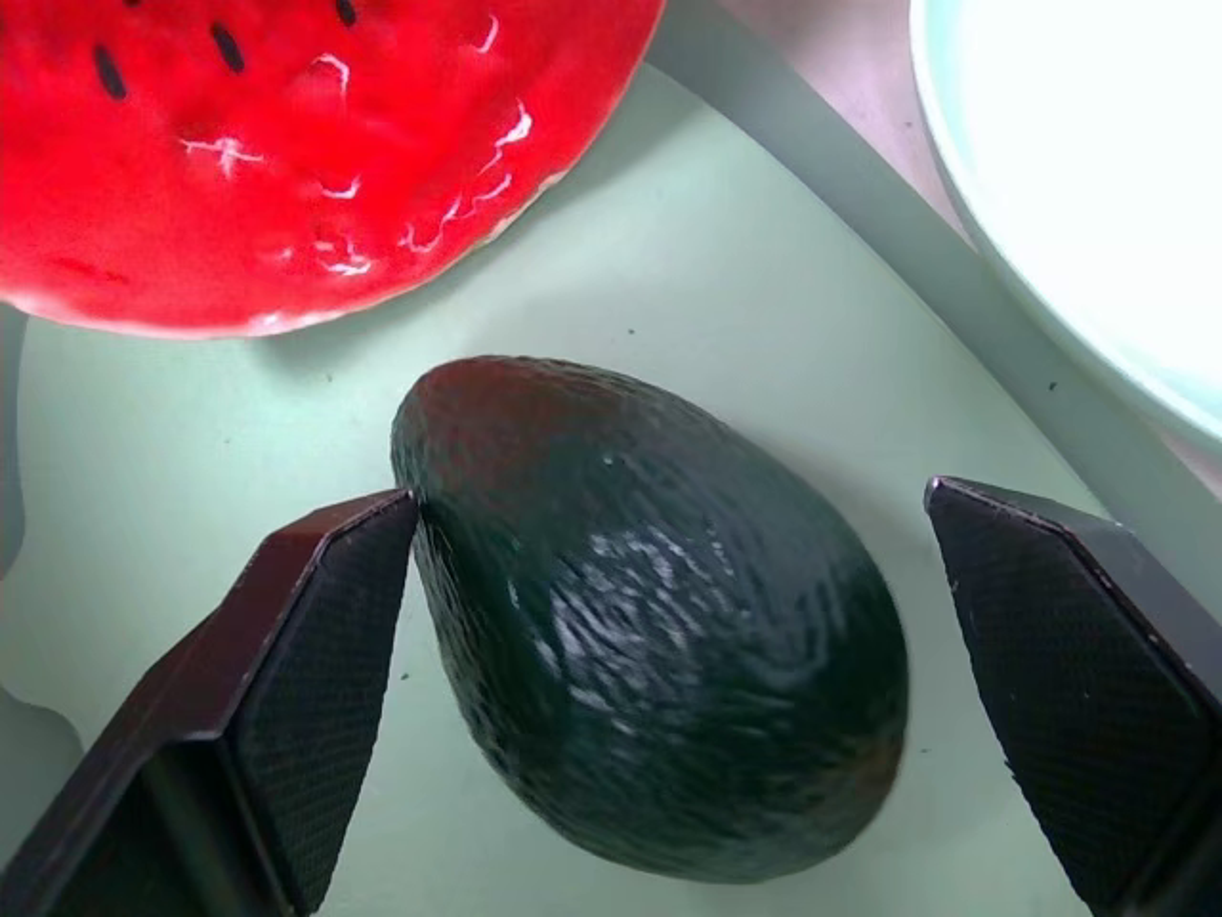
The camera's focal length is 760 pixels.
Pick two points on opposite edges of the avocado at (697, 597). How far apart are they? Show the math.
Physical span ≈ 5.3 cm
Endpoints: (443, 663), (865, 554)
Span in pixels = √((865 − 443)² + (663 − 554)²) = 436 px
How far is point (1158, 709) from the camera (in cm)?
6.1
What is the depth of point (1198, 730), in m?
0.06
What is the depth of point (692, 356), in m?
0.13
